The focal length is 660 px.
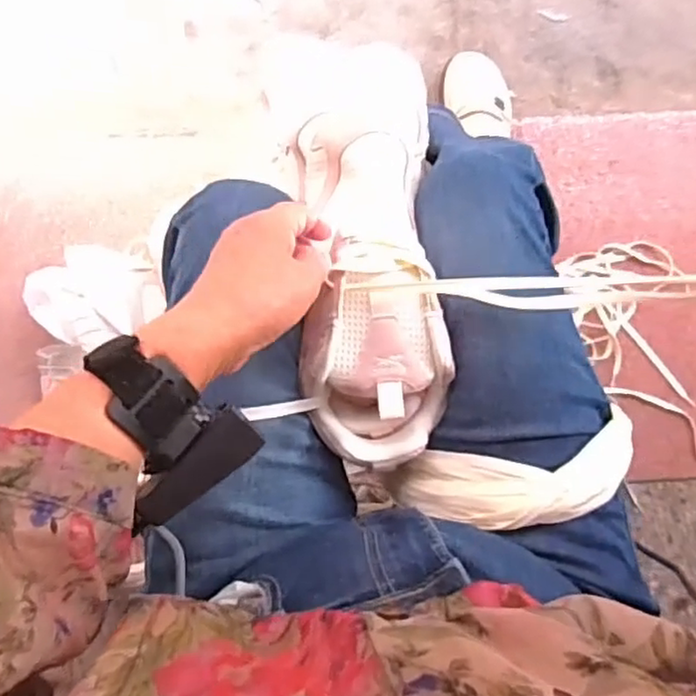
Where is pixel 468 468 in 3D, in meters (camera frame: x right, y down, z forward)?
(0.081, 0.081, 0.443)

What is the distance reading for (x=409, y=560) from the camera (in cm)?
35.4

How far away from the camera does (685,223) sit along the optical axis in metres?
0.906

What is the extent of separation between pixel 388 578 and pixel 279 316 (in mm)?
150

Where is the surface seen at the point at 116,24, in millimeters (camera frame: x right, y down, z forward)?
(-322, -451, 915)

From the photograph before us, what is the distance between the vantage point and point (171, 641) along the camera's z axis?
0.862 feet

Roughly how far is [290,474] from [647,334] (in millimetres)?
658

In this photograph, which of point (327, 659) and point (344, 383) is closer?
point (327, 659)

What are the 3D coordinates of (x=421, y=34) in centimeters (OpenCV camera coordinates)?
(10.3, -43.8, 91.8)

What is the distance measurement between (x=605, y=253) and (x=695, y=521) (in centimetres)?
39.2

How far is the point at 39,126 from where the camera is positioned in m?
0.893

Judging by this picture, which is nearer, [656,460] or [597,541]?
[597,541]

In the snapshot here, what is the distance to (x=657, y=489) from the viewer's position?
913mm

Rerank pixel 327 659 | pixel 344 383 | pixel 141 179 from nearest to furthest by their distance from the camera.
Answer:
pixel 327 659 < pixel 344 383 < pixel 141 179

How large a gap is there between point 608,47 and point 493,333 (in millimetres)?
703

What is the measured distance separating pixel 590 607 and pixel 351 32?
0.837m

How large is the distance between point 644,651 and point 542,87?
80.0cm

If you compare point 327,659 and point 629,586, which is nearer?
point 327,659

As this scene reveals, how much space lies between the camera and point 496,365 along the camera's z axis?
0.427 meters

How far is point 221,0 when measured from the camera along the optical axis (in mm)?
906

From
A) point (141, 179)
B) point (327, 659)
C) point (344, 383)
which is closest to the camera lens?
point (327, 659)

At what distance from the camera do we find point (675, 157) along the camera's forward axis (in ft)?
2.954

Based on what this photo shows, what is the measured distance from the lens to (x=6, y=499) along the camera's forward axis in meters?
0.257
